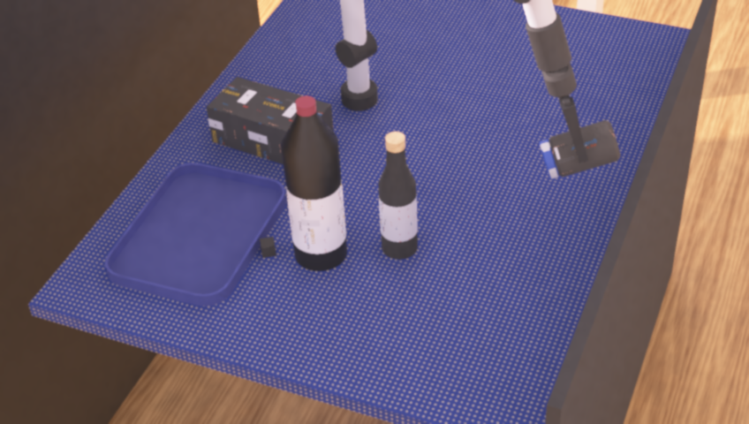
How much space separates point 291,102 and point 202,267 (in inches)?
14.49

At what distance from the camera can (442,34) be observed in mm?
2471

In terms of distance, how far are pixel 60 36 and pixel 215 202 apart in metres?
0.408

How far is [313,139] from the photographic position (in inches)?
71.55

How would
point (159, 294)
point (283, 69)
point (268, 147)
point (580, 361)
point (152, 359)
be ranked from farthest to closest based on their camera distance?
1. point (152, 359)
2. point (283, 69)
3. point (268, 147)
4. point (159, 294)
5. point (580, 361)

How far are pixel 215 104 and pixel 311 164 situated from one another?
42.7 cm

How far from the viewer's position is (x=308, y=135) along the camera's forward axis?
1.815 m

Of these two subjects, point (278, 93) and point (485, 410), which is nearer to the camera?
point (485, 410)

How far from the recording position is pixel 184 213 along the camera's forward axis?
6.876 ft

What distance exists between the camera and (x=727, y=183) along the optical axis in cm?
313.4

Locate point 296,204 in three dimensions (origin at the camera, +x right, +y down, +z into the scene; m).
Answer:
(-0.122, -0.012, 1.894)

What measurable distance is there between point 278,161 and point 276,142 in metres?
0.043

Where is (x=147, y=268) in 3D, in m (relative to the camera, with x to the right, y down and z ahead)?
(-0.374, 0.094, 1.998)

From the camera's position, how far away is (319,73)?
2389mm

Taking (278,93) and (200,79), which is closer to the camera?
(278,93)

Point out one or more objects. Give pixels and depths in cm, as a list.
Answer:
- box (256, 117): 215.6 cm
- tray (196, 234): 205.4 cm

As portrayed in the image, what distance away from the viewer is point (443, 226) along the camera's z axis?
2.046 meters

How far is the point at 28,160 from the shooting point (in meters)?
2.146
